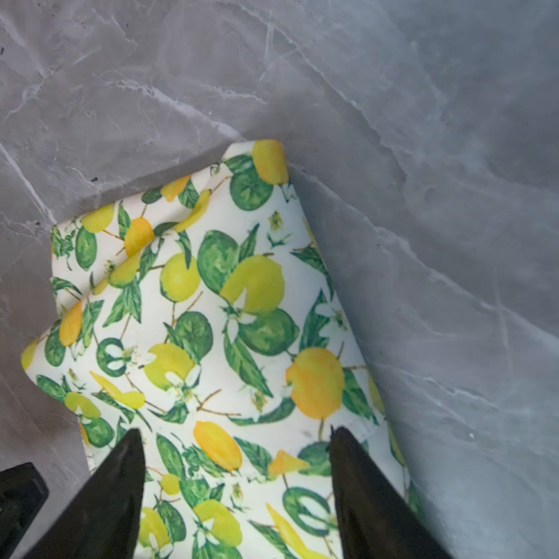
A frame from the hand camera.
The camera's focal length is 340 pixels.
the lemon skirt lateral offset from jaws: Left: 1.4 cm.
